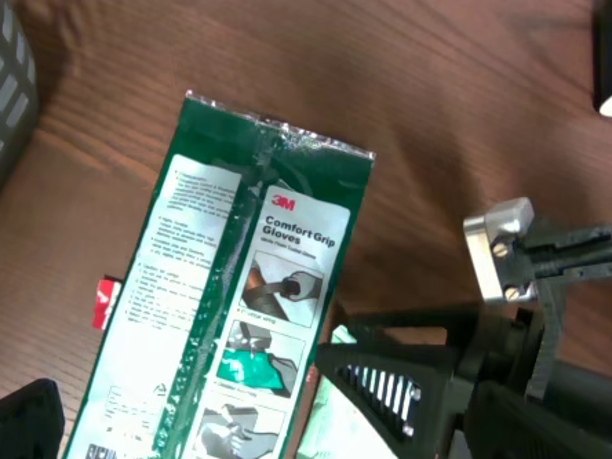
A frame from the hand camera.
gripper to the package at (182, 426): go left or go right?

Left.

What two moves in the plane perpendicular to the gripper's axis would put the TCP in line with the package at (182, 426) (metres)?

0.050 metres left, 0.155 metres down.

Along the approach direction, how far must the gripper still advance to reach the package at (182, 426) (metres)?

Approx. 0.135 metres.

